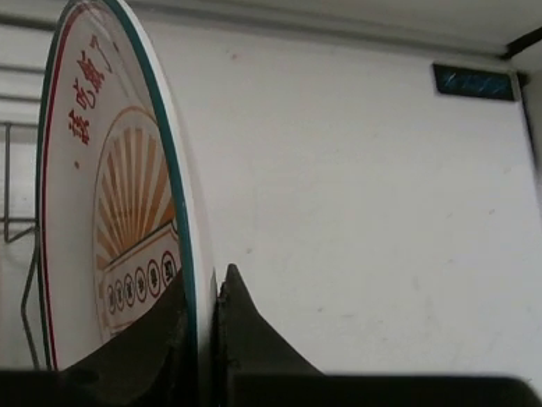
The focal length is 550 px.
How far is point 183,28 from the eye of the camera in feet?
1.40

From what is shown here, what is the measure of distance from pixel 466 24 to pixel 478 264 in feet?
0.75

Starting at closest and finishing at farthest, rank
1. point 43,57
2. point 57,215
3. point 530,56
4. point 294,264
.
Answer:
1. point 57,215
2. point 43,57
3. point 294,264
4. point 530,56

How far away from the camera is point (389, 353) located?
443 mm

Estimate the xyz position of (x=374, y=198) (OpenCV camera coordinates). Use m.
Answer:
(0.087, -0.004, 0.470)

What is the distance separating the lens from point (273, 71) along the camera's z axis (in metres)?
0.46

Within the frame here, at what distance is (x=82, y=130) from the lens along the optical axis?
22.2cm

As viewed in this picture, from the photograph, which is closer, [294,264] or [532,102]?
[294,264]

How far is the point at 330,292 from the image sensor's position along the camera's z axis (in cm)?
43.1

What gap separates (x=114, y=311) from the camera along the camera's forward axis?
0.681 feet

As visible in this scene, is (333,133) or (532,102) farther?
(532,102)

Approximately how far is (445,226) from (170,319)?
17.03 inches

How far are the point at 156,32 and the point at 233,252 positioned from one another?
177 mm

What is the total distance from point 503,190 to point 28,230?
1.417ft

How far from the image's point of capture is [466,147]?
0.53 meters

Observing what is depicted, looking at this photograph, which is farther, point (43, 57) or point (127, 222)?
point (43, 57)

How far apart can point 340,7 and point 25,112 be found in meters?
0.28

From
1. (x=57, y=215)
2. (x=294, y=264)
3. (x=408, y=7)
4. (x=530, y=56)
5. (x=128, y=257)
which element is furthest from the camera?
(x=530, y=56)

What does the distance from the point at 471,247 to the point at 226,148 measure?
9.76 inches

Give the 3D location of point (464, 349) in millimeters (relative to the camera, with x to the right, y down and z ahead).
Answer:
(166, 126, 478)

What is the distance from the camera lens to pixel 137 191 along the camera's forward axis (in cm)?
19.0

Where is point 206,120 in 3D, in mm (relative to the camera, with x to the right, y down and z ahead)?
(-49, -63, 416)

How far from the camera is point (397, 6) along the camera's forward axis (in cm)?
49.3
